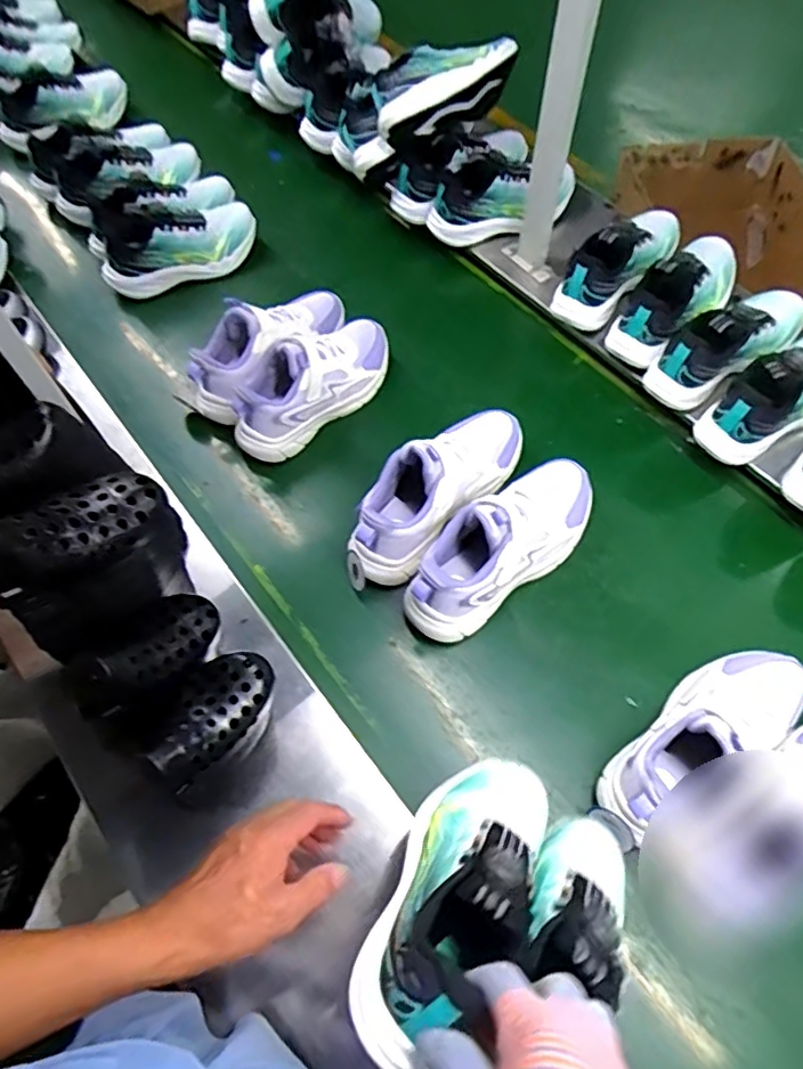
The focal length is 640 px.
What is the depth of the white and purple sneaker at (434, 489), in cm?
73.1
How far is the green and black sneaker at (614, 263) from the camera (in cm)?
86.6
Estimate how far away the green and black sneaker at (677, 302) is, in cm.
83.6
